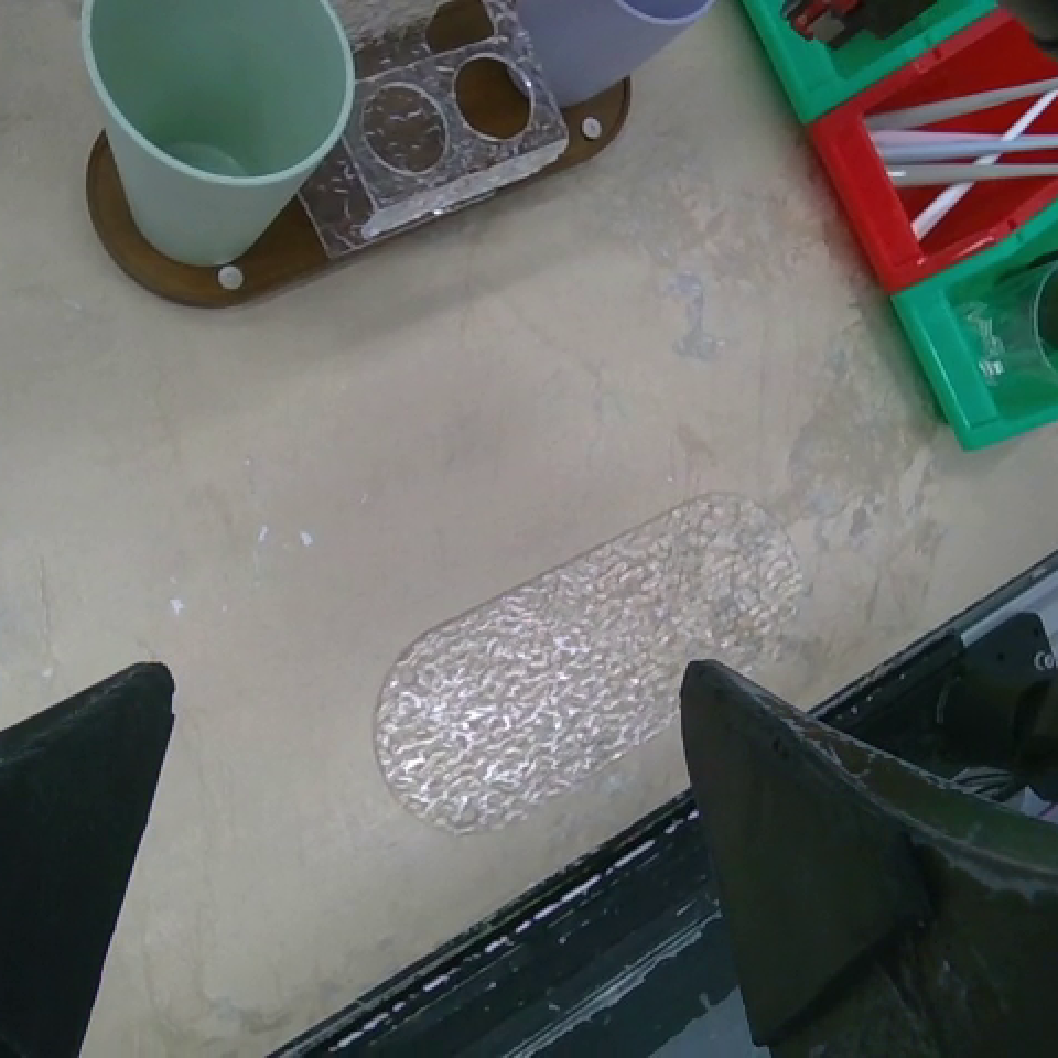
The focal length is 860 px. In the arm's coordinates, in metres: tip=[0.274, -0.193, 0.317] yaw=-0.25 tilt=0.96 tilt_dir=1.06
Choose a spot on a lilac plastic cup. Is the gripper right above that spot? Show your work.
Lilac plastic cup: pixel (589, 42)
Where the gripper would land: (237, 632)
Offset right in the image: about 0.141 m
Offset up in the image: about 0.276 m
Image right, in the arm's axes = (cos(yaw), sin(yaw)) = (cos(-0.25), sin(-0.25)) = (0.969, -0.247)
Image up, in the arm's axes = (-sin(yaw), cos(yaw)) = (0.247, 0.969)
Move = offset right * image right + offset up * image up = 0.141 * (0.969, -0.247) + 0.276 * (0.247, 0.969) = (0.205, 0.233) m
New position = tip + move = (0.274, -0.193) + (0.205, 0.233) = (0.479, 0.040) m
Length of the move = sqrt(0.205^2 + 0.233^2) = 0.310 m
Lined up (within 0.02 m)? 0.310 >= 0.02, so no
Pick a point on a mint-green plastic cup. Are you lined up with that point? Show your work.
Mint-green plastic cup: pixel (228, 93)
Where the gripper would land: (237, 632)
Offset right in the image: about -0.019 m
Offset up in the image: about 0.229 m
Image right, in the arm's axes = (cos(yaw), sin(yaw)) = (cos(-0.25), sin(-0.25)) = (0.969, -0.247)
Image up, in the arm's axes = (-sin(yaw), cos(yaw)) = (0.247, 0.969)
Move = offset right * image right + offset up * image up = -0.019 * (0.969, -0.247) + 0.229 * (0.247, 0.969) = (0.038, 0.227) m
New position = tip + move = (0.274, -0.193) + (0.038, 0.227) = (0.312, 0.034) m
Length of the move = sqrt(0.038^2 + 0.227^2) = 0.230 m
Lined up (within 0.02 m)? 0.230 >= 0.02, so no
